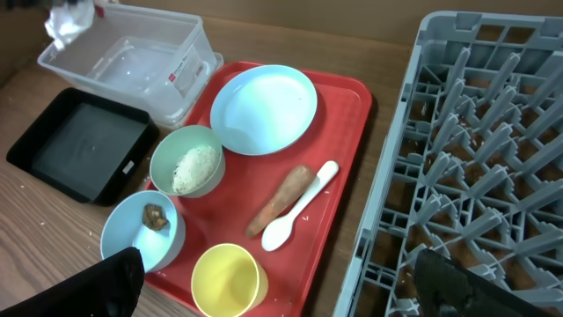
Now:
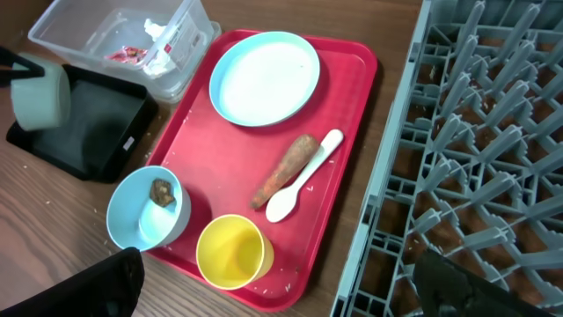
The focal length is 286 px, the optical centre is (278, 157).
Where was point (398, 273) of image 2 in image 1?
[391, 307]
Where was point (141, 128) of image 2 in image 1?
[141, 152]
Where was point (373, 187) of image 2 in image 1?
[366, 220]
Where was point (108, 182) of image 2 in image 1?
[105, 205]
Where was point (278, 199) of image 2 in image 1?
[274, 228]
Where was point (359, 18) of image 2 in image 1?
[355, 55]
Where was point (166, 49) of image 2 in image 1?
[171, 78]
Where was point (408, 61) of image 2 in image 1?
[401, 98]
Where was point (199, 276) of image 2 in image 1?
[192, 305]
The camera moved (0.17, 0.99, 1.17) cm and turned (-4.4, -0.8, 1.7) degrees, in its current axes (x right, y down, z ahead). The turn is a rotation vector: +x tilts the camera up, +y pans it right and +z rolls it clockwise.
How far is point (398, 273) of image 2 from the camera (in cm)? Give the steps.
In image 1: (391, 307)
Lens distortion: small
Corrected for the turn = (391, 307) rotated by (4.4, 0.8, -1.7) degrees = (395, 277)
Parallax in y = 277 − 273 = 4 px, too small to triangulate
Depth ≈ 31.8 cm
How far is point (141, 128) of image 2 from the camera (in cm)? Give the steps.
In image 1: (141, 152)
Lens distortion: small
Corrected for the turn = (141, 152) rotated by (4.4, 0.8, -1.7) degrees = (145, 134)
Parallax in y = 134 − 128 = 6 px, too small to triangulate
Depth ≈ 48.8 cm
